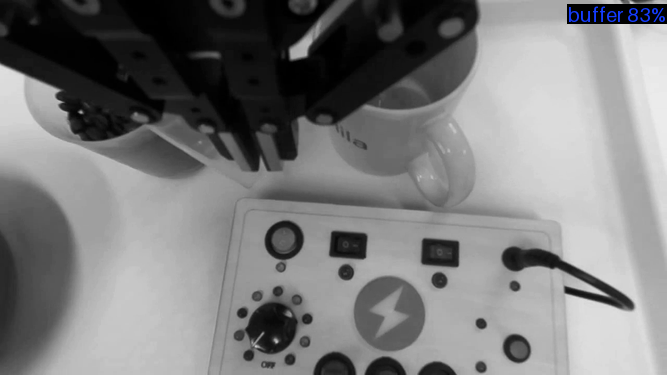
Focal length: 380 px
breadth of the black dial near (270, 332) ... 25 millimetres.
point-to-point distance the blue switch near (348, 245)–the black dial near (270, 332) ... 64 millimetres.
